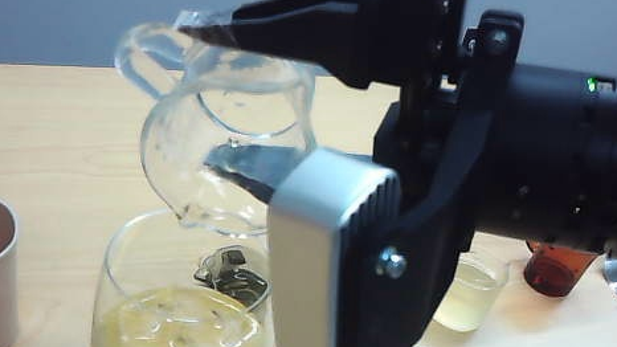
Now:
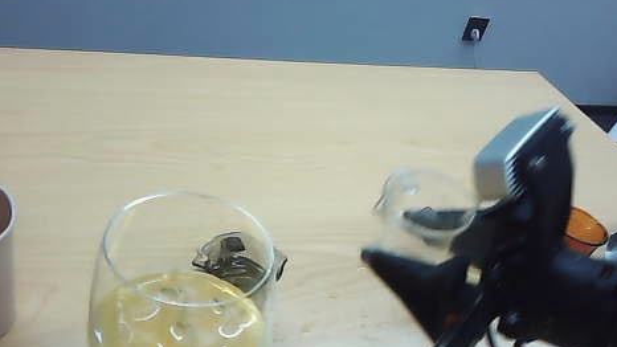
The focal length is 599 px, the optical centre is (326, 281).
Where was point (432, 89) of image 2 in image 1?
hidden
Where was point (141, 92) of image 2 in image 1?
[141, 107]
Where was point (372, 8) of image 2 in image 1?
hidden
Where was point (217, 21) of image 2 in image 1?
hidden
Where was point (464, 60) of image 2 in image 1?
hidden
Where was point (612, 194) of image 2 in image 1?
hidden
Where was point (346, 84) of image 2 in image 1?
[344, 97]
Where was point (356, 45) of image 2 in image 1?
hidden
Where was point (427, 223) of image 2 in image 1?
moved
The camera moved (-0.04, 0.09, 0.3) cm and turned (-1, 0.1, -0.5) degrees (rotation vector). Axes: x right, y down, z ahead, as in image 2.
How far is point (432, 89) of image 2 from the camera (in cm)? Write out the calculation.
Match in image 1: hidden, so can't triangulate
Depth by eye: about 85.8 cm
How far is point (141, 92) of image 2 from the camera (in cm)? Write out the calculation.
Match in image 1: (141, 107)
Lens distortion: small
Without the rotation = (141, 107) rotated by (1, -0.1, 0.5) degrees = (140, 94)
Shift in y = 94 - 92 = 2 px, too small to triangulate
Depth by eye: about 67.3 cm
